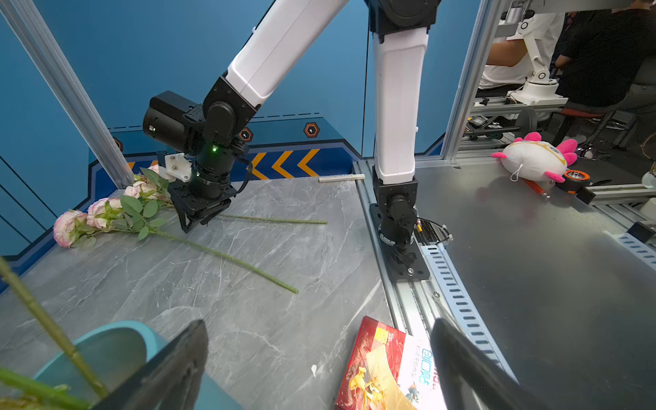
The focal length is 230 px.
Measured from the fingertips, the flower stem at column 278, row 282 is 33.7 cm away.
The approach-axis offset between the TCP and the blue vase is 3.7 cm.
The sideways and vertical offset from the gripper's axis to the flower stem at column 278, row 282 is 6.9 cm left and 22.0 cm down.
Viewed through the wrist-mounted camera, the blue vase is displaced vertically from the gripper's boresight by 6.2 cm down.
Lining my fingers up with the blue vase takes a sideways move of 13.1 cm left.
